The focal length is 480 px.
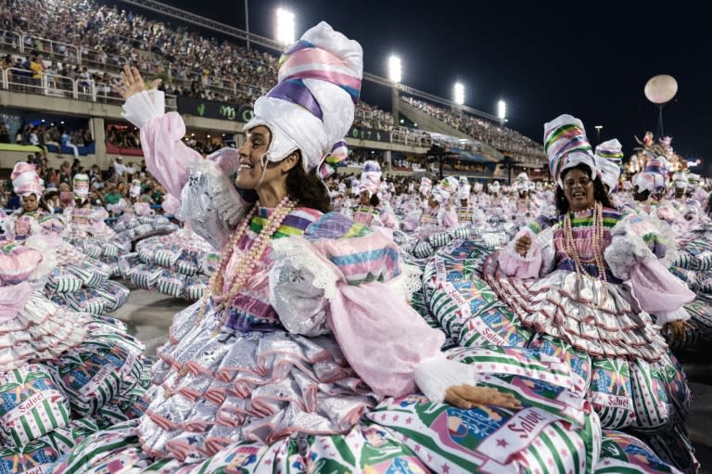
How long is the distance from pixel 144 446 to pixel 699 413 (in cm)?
373

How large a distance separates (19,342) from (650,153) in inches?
715

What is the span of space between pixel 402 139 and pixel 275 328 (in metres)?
29.4

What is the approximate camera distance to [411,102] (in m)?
43.5

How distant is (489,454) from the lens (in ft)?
3.67

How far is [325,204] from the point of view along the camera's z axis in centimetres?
179

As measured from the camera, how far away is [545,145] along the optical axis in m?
3.23

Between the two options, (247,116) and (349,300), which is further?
(247,116)

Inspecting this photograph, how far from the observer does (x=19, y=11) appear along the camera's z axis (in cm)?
1513

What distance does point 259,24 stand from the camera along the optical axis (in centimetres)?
3055

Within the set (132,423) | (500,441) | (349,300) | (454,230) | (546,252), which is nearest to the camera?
(500,441)

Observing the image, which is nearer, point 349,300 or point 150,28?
point 349,300

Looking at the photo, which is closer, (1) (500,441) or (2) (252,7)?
(1) (500,441)

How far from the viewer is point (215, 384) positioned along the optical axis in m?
1.42

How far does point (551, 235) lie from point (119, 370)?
2.75 metres

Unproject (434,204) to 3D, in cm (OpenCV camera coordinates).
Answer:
(156, -65, 957)

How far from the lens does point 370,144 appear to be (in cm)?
2566

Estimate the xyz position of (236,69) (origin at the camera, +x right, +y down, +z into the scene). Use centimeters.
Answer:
(-573, -808, 2316)

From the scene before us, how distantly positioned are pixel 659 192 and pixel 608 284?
636 cm

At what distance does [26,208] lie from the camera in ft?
16.1

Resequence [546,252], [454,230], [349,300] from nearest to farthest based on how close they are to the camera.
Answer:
[349,300]
[546,252]
[454,230]

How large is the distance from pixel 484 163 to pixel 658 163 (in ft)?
111

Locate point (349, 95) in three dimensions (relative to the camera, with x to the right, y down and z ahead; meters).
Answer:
(-0.02, -0.51, 1.71)
